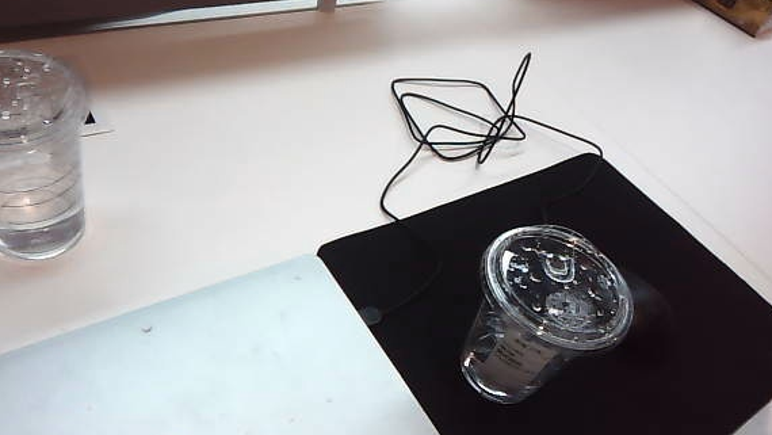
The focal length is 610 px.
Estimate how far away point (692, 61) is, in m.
0.879
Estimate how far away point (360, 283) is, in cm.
49.0
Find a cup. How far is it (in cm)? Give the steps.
Location: (557, 305)
Opposite edges: (465, 344), (609, 260)
Apparent span = sqrt((609 - 465)^2 + (344 - 260)^2) = 167 px
Physical span ≈ 11.1 cm
Distance from the camera = focal length * physical span / apparent span = 610 * 11.1 / 167 = 40.5 cm
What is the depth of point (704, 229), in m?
0.632
